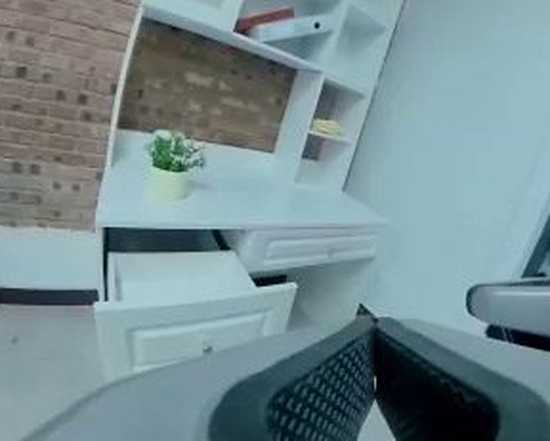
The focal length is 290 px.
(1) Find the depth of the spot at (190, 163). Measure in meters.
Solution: about 0.86m
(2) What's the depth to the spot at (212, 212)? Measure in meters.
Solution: about 0.84m
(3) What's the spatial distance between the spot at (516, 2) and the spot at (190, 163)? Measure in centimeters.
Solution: about 150cm
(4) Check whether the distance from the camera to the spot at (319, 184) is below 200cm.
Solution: yes
